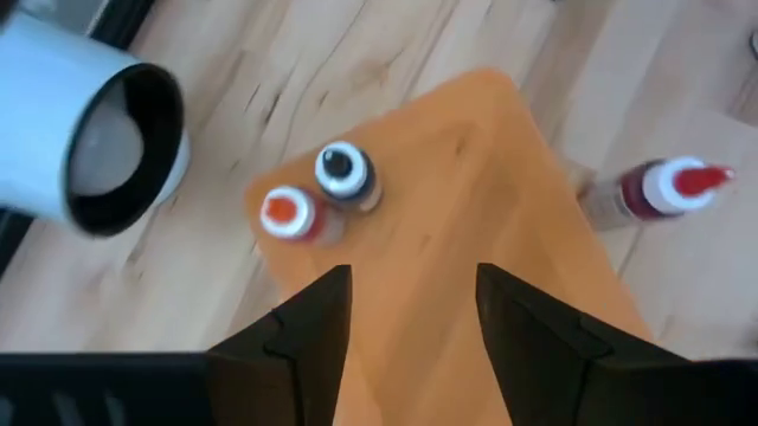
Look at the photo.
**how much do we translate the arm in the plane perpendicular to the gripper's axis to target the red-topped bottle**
right 0.14 m, then up 0.00 m

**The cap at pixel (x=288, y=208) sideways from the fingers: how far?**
left 0.06 m

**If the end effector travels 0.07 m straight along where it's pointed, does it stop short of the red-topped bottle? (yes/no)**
yes

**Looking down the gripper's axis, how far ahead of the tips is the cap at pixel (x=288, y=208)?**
~0.10 m

